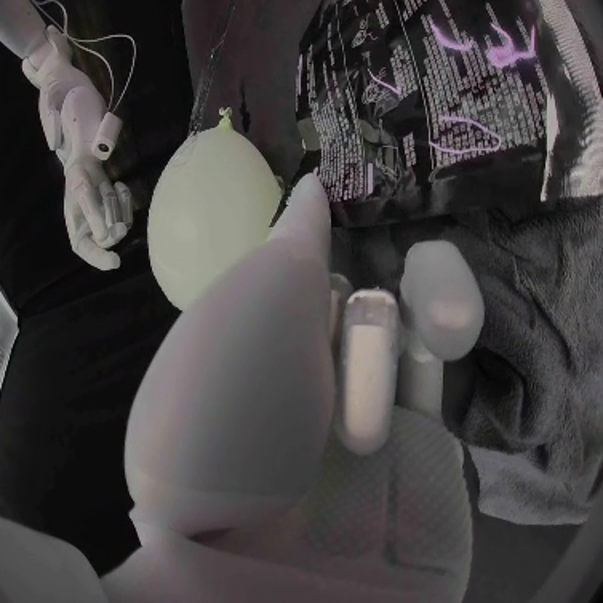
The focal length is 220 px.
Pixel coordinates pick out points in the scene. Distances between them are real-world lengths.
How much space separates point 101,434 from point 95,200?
750 millimetres

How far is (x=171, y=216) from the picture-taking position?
0.164m

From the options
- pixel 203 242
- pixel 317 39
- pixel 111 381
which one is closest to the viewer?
pixel 317 39

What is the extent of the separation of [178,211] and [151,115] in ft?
3.231

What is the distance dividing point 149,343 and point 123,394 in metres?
0.201

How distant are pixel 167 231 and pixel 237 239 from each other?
0.066 m

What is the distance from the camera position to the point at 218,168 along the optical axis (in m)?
0.167

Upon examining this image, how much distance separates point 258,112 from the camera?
0.216 metres

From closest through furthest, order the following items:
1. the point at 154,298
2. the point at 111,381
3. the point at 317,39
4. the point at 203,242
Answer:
the point at 317,39 → the point at 203,242 → the point at 111,381 → the point at 154,298

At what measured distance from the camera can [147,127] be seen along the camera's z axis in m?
0.712

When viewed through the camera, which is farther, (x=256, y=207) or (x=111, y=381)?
(x=111, y=381)

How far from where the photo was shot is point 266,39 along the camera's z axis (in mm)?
147

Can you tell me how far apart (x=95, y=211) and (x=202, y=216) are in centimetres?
17.9

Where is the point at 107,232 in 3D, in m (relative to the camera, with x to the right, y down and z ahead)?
(-0.249, -0.067, 0.204)

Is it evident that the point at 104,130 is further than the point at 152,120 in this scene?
No

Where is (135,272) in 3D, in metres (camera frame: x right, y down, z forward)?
(-0.913, -0.110, 0.973)

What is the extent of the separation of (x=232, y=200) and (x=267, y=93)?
4.29 inches

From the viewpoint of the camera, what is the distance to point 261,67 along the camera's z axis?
17.4 cm

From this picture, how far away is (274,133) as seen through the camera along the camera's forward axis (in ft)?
0.673

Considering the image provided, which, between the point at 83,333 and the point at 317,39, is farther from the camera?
the point at 83,333

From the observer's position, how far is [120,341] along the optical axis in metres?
0.744

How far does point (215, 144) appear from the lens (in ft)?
0.546

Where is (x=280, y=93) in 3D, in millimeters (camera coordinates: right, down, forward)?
(-16, -158, 168)
